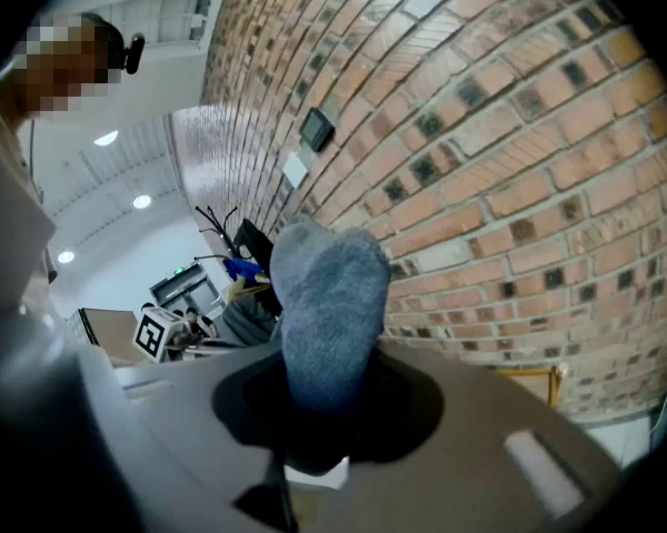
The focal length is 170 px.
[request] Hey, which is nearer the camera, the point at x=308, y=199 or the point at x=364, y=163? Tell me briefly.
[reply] The point at x=364, y=163, it seems.
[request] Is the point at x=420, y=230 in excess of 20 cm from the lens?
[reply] yes
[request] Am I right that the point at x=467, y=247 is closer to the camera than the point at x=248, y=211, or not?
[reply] yes
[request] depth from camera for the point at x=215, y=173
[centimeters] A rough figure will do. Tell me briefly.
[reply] Maybe 102 cm.
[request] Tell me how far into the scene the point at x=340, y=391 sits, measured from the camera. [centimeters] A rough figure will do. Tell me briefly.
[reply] That's 7 cm.
